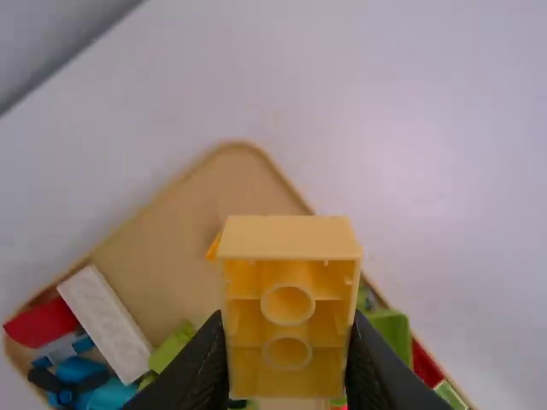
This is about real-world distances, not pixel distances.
Euclidean the spot at (513, 202)–the spot at (435, 299):
11 cm
measured depth of the spot at (197, 101):
28 cm
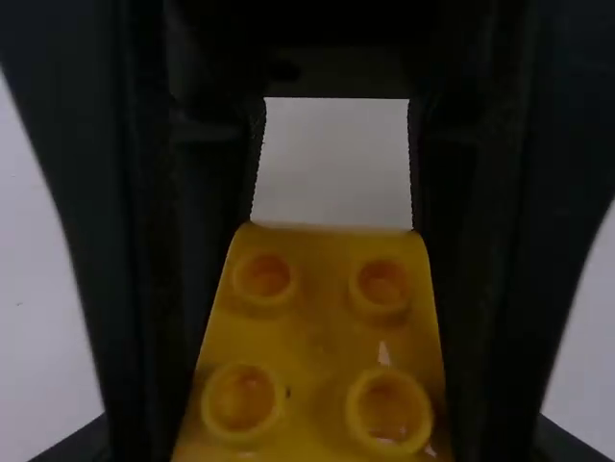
Euclidean the spot at (59, 344)–the spot at (595, 394):
16 cm
measured depth of the spot at (59, 344):
12 cm
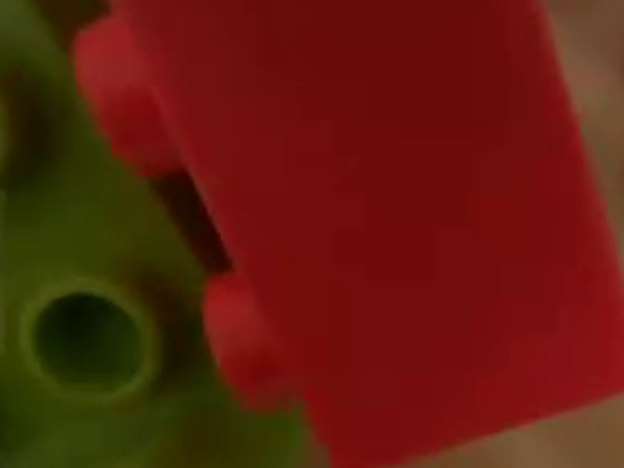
Euclidean the spot at (492, 372)–the spot at (165, 268):
2 cm
measured depth of the spot at (246, 430):
6 cm
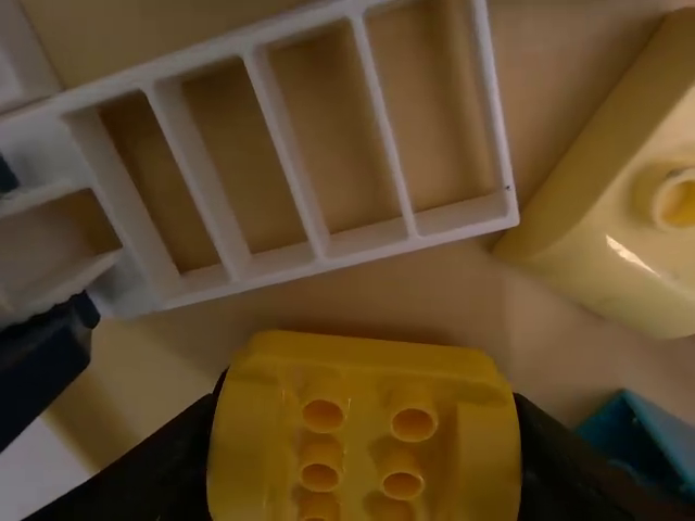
Euclidean the spot at (267, 496)–the spot at (495, 491):
4 cm
measured depth of the spot at (267, 496):
7 cm
